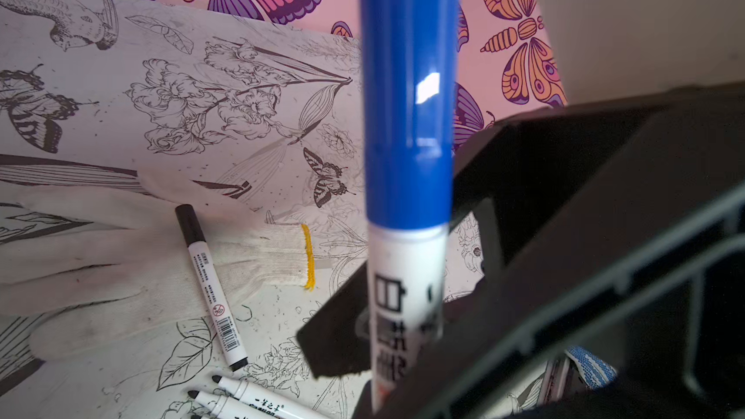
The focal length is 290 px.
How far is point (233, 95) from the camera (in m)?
0.374
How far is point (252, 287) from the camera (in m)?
0.267
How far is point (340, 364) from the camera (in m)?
0.072
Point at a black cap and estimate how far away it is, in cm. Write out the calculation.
Position in the image: (191, 224)
Opposite edges: (181, 205), (195, 241)
Size in pixels = √((195 - 181)² + (241 - 205)²) = 39 px
Actual size ≈ 3.3 cm
Distance = focal length · actual size / size in pixels = 290 · 3.3 / 39 = 24.5 cm
